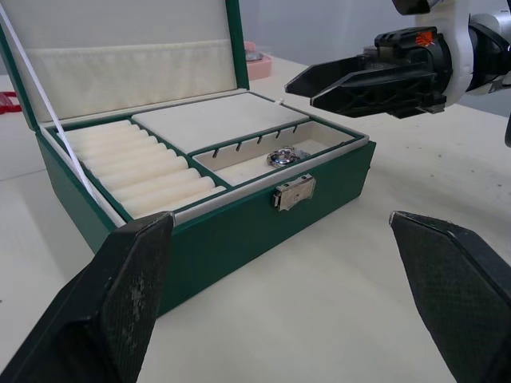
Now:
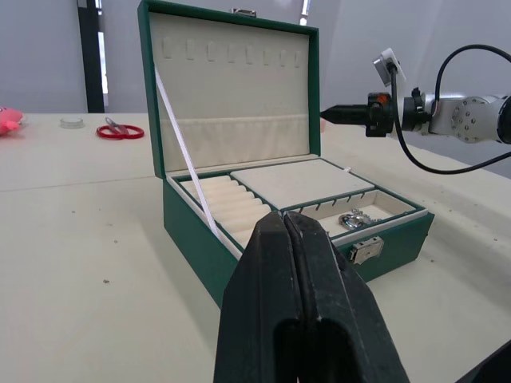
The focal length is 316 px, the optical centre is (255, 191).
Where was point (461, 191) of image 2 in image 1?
[437, 128]
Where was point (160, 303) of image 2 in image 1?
out of view
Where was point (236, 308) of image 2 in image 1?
on the gripper
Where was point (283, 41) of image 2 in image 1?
out of view
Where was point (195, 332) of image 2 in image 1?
out of view
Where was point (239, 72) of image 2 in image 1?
out of view
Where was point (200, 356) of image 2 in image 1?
out of view
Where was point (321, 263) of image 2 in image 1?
on the gripper
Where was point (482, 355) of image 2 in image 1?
out of view
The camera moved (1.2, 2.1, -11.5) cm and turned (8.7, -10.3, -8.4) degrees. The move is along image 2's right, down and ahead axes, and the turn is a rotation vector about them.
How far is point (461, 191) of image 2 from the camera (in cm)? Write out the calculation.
Same point in image 1: (437, 128)
Lens distortion: small
Corrected for the turn = (437, 128) rotated by (-8.7, 10.3, 8.4) degrees = (524, 206)
Disparity in x = 524 - 461 = 63 px
Pixels from centre = 524 - 255 = 269 px
Depth = (focal length × move right - pixels from centre × move ahead) / disparity = (316 × 1.2 - 269 × (-11.5)) / 63 = (379.2 - (-3093.5)) / 63 = 3472.7 / 63 = 55.1 cm
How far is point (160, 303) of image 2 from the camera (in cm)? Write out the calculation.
Same point in image 1: out of view, so can't triangulate
Depth ≈ 25.4 cm
